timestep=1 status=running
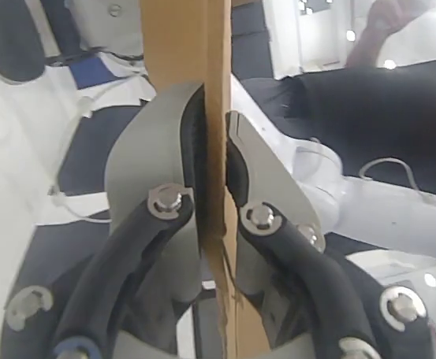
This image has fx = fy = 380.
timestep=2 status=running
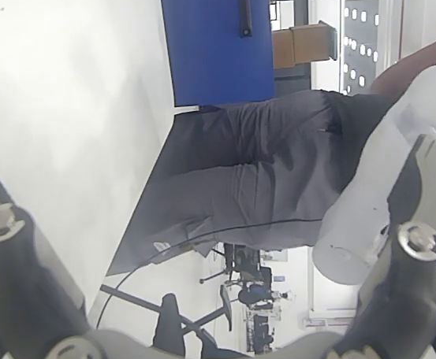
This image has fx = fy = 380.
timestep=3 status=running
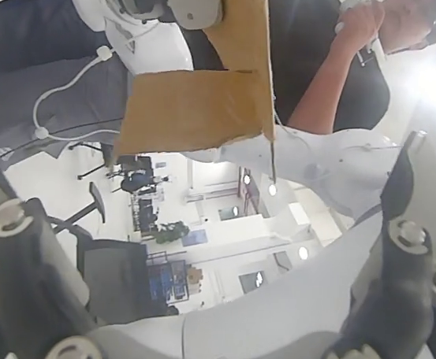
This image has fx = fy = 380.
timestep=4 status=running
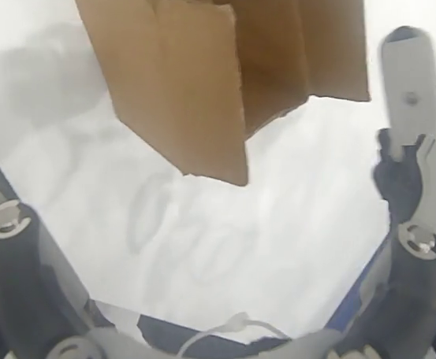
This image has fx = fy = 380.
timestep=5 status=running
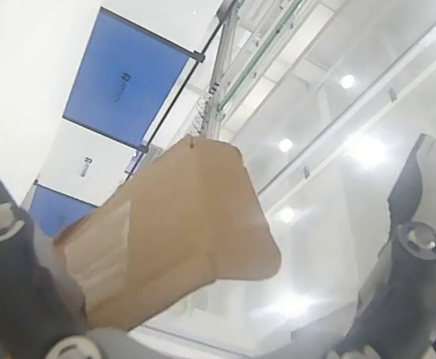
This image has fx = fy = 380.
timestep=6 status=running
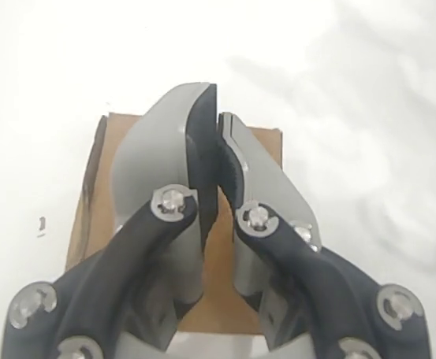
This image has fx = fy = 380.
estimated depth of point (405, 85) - 290 mm
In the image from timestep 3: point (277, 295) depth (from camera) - 487 mm
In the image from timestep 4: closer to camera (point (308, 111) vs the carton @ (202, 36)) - The carton @ (202, 36)
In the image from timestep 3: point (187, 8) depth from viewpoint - 238 mm
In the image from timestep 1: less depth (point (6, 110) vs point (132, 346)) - Point (132, 346)
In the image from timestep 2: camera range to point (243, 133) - 1062 mm
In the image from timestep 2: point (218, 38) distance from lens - 671 mm
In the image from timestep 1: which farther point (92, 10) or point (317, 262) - Point (92, 10)
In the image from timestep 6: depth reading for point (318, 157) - 260 mm
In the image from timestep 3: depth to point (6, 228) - 81 mm
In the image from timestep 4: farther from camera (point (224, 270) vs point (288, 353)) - Point (224, 270)
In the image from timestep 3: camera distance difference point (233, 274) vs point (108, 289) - 4732 mm
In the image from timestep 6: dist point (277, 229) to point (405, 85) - 258 mm
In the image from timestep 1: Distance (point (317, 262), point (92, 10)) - 229 mm
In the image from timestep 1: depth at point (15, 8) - 202 mm
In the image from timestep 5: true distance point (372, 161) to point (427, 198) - 5077 mm
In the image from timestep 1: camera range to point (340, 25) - 6436 mm
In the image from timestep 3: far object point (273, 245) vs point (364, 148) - Point (273, 245)
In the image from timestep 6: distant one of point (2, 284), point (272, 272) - Point (2, 284)
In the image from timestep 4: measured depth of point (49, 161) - 213 mm
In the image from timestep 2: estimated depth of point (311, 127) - 955 mm
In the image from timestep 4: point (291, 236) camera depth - 401 mm
